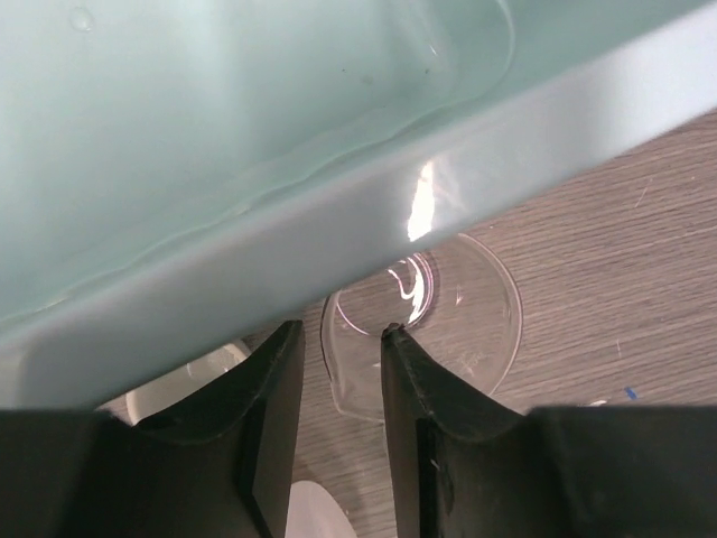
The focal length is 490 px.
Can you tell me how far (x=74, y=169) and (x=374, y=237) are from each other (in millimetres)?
143

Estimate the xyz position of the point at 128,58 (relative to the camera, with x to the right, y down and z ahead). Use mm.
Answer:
(-86, -79, 179)

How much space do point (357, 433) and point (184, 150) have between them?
137 mm

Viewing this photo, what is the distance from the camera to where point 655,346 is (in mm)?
220

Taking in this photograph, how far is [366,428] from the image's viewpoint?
209 mm

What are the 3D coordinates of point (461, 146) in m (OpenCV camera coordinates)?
(0.020, -0.024, 0.095)

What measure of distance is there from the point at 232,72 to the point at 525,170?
13.1cm

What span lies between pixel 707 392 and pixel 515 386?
0.094 m

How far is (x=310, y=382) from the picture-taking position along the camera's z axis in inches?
8.03

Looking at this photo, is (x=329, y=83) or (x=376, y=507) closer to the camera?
(x=329, y=83)

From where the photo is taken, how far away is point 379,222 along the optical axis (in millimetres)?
97

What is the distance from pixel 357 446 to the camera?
0.688ft

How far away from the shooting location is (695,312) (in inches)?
8.66

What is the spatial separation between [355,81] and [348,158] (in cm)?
3.1

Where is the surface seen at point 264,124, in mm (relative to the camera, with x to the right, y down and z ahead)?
(-36, -56, 188)

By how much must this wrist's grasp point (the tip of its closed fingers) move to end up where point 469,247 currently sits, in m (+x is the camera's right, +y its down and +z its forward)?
(0.053, -0.029, 0.056)

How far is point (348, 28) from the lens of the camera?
0.187 meters

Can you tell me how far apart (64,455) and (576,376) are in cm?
22.2

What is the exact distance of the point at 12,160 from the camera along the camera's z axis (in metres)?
0.179

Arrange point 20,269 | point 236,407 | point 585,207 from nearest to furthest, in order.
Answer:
point 236,407
point 20,269
point 585,207

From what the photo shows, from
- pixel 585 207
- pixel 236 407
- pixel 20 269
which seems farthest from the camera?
pixel 585 207

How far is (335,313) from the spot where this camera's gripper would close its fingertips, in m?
0.053

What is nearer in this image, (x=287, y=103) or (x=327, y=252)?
(x=327, y=252)

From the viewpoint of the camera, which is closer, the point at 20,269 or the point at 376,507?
the point at 20,269

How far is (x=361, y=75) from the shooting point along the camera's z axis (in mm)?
190

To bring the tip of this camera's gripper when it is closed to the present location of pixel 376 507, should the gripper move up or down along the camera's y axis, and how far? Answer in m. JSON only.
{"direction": "down", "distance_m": 0.086}

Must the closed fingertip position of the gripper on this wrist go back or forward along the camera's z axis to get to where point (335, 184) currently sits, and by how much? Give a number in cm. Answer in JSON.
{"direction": "back", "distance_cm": 5.5}
